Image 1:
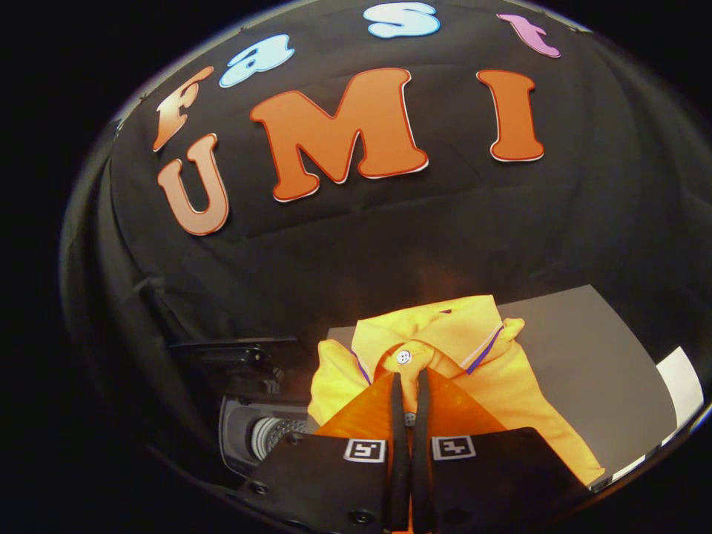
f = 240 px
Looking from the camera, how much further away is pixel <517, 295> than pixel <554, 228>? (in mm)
151 millimetres
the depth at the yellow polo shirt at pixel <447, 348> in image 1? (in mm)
139 millimetres
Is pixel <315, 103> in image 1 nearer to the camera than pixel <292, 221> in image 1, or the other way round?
pixel <315, 103> in image 1
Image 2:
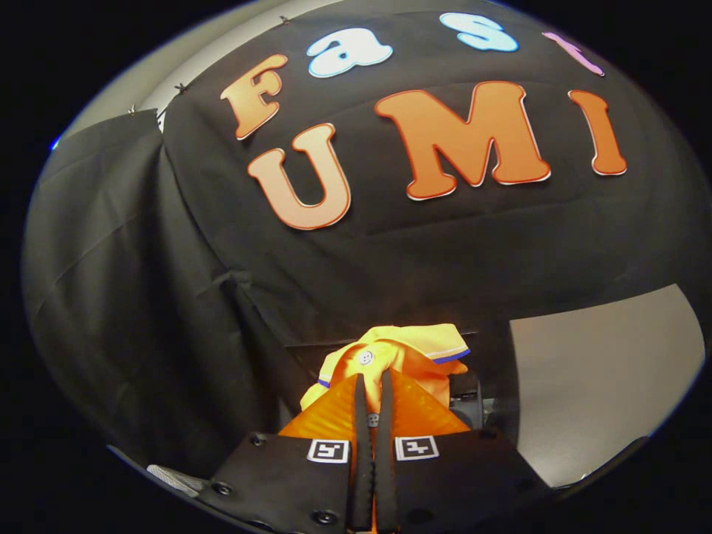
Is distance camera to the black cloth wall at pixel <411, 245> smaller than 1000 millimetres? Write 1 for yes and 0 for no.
1
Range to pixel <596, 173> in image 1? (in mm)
392 millimetres
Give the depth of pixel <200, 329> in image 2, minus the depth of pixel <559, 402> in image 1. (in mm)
541 millimetres
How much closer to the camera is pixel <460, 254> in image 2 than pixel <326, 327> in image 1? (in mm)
220 millimetres
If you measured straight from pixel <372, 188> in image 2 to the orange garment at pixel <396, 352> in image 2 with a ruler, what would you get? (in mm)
516 millimetres
